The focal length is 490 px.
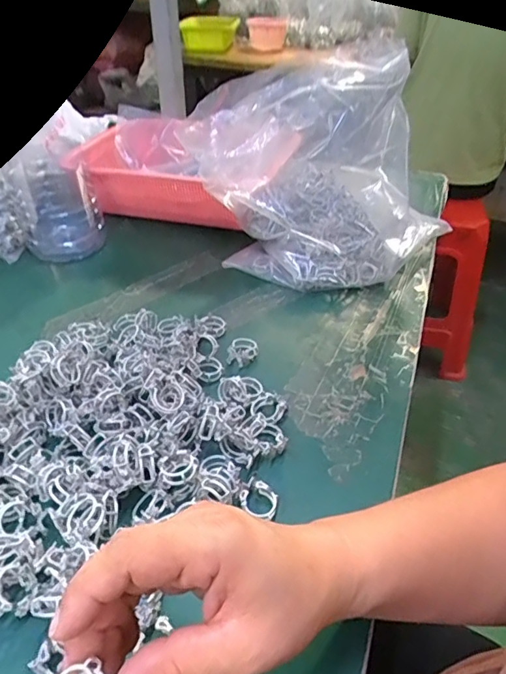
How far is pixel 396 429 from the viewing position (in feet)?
1.281

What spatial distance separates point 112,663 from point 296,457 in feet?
0.649

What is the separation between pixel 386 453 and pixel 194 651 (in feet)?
0.729

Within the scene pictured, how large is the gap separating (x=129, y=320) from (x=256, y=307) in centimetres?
13.4

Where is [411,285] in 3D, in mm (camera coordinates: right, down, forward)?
(175, -57, 544)

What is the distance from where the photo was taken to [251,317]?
20.02 inches

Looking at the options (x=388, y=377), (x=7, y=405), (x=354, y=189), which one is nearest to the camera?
(x=7, y=405)

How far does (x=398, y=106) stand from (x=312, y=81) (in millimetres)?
123

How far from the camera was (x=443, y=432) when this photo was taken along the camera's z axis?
4.171 feet

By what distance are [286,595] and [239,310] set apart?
1.141 ft

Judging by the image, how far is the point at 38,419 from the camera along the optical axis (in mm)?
384

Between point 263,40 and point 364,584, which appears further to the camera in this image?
point 263,40

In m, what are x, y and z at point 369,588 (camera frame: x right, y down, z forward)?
(0.055, 0.118, 0.230)

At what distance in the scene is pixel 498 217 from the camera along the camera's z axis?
2006mm

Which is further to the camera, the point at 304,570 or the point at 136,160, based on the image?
the point at 136,160

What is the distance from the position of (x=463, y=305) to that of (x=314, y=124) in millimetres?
926

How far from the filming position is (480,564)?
10.32 inches

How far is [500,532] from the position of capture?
0.881ft

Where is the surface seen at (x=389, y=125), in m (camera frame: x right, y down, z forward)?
(0.145, -0.224, 0.520)

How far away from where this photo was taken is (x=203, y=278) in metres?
0.573

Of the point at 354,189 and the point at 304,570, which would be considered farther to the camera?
the point at 354,189

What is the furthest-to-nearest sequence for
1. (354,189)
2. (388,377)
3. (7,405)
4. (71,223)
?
(71,223)
(354,189)
(388,377)
(7,405)

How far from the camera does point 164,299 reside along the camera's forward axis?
538 millimetres
